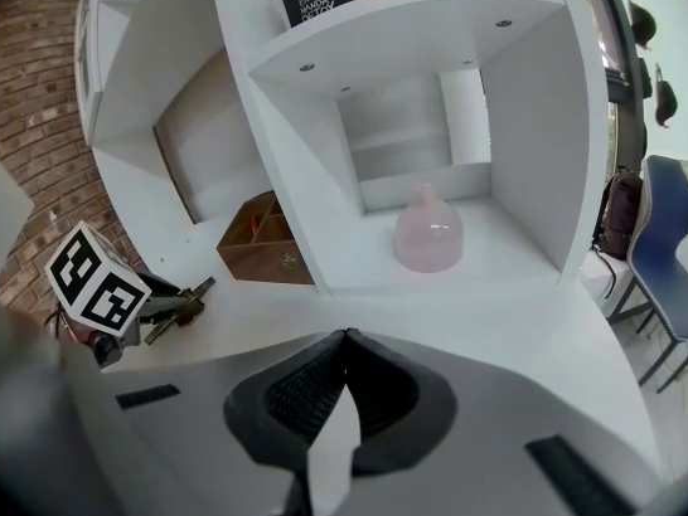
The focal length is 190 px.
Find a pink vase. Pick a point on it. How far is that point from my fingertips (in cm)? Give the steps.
Where the fingertips would meet: at (338, 325), depth ≈ 10.7 cm
Pink vase: at (427, 232), depth ≈ 17.6 cm
Ahead = object depth − fingertip depth = 17.6 − 10.7 = 6.9 cm
Right of the fingertips ≈ 8.2 cm
Down from the fingertips ≈ -5.6 cm
Straight-line distance = √(ahead² + right² + down²) = √(6.9² + 8.2² + (-5.6)²) = 12.1 cm
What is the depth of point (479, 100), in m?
0.290
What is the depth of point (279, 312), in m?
0.213
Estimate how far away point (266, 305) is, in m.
0.231
